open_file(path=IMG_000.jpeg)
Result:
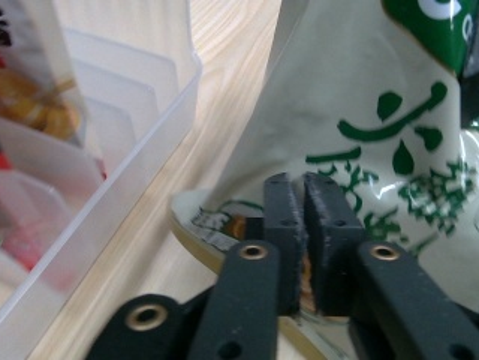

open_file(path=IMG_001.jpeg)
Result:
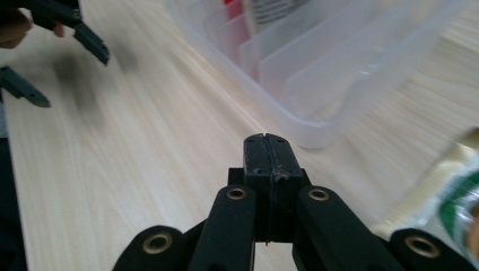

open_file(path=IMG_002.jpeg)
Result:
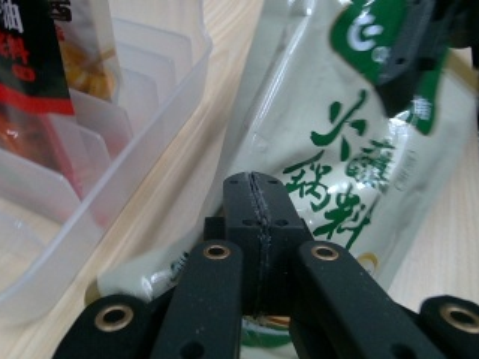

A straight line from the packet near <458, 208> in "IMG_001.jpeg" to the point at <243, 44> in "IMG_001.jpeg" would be seven inches long.
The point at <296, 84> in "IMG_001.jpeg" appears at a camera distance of seven inches.
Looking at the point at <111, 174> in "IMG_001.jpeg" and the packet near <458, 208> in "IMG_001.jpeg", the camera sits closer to the packet near <458, 208> in "IMG_001.jpeg".
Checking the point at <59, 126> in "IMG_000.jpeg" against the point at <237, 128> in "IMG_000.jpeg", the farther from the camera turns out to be the point at <237, 128> in "IMG_000.jpeg".
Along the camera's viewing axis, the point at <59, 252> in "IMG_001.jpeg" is eight inches out.
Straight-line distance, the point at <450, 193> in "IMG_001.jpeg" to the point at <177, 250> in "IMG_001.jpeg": seven inches.
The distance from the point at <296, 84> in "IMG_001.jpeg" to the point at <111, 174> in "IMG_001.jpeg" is seven inches.
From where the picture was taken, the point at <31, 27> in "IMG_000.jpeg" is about five inches away.
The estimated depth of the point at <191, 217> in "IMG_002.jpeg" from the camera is eight inches.
